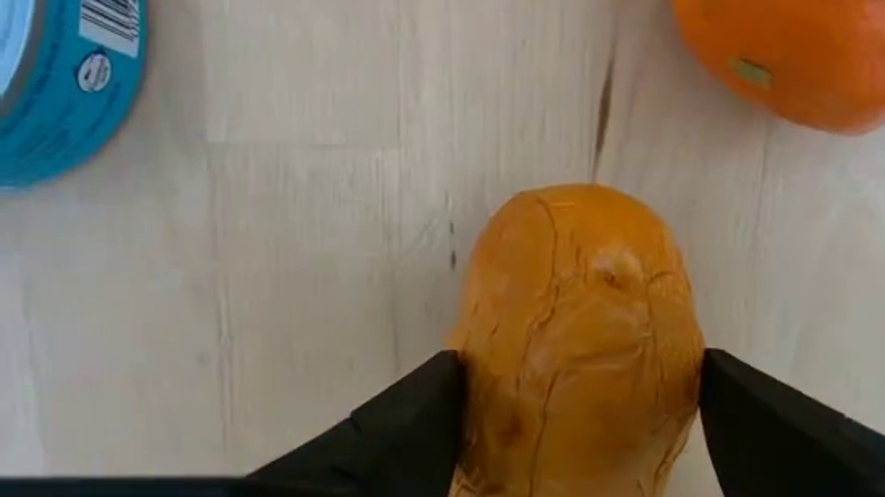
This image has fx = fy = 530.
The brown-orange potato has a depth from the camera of 8.5 cm.
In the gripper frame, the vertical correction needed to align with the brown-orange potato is 1.4 cm up.
